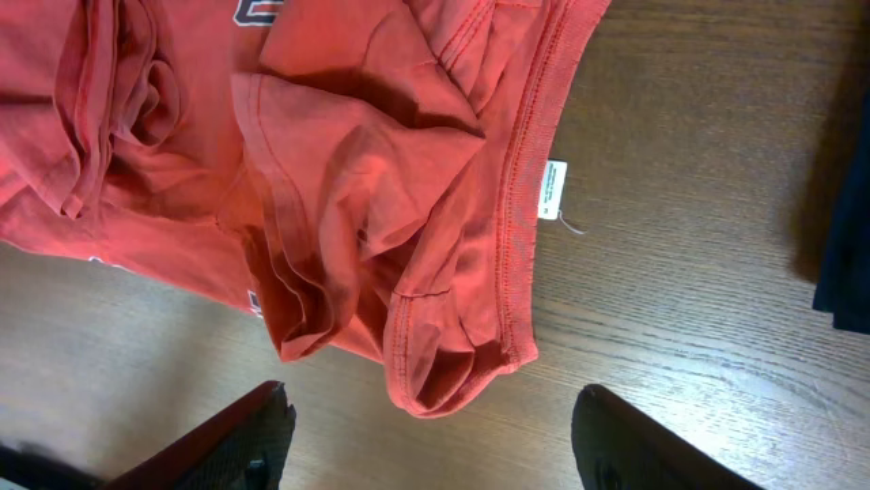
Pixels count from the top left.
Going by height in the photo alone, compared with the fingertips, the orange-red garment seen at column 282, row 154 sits higher.
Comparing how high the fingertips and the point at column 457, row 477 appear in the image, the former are higher.
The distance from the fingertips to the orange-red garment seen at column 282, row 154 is 19.1 centimeters.
